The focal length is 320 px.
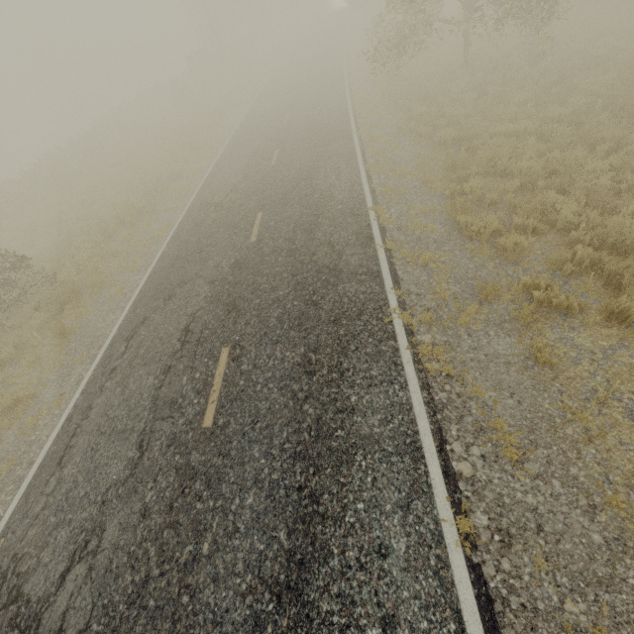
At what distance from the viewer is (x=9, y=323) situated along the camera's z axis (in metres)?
10.2

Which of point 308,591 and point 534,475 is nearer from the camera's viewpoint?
point 308,591

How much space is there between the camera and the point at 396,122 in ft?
45.8

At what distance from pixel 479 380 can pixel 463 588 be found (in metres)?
2.81

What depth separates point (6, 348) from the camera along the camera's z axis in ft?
29.1

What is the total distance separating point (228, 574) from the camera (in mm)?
4039

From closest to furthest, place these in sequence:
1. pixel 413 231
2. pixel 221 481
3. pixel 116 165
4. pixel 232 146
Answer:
pixel 221 481
pixel 413 231
pixel 232 146
pixel 116 165

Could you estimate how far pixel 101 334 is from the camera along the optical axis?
8.79 m

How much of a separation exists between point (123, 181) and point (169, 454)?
18949mm

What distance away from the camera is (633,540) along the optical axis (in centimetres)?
354

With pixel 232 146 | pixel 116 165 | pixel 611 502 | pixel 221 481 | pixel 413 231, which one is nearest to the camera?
pixel 611 502

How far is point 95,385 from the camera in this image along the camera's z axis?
7.18 meters

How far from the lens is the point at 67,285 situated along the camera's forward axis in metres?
10.2

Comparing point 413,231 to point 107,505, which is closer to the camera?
point 107,505

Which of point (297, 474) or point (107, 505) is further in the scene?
point (107, 505)

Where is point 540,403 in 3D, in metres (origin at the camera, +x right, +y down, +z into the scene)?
(3.34, 1.30, 4.74)

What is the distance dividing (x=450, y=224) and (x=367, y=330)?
4121 millimetres

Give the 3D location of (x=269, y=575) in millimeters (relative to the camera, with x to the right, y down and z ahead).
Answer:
(-583, 3199, 3930)

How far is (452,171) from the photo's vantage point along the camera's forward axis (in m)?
9.62

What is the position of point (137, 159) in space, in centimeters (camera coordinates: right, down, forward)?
(-1197, -1046, 2111)
